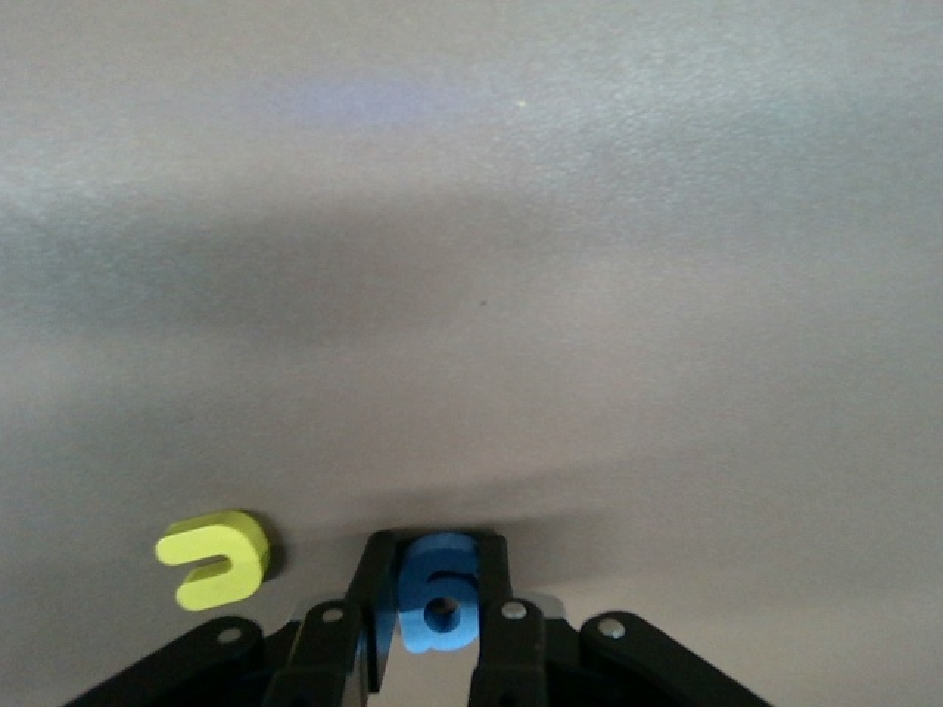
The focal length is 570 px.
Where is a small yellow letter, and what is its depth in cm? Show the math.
Location: (230, 536)
Endpoints: (203, 515), (225, 603)
Apparent span = √((225 - 203)² + (603 - 515)²) = 91 px
True span ≈ 2.4 cm
Depth = focal length · true span / apparent span = 570 · 2.4 / 91 = 15.0 cm
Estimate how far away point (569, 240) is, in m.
0.14
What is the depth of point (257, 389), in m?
0.14
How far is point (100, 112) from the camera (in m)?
0.12
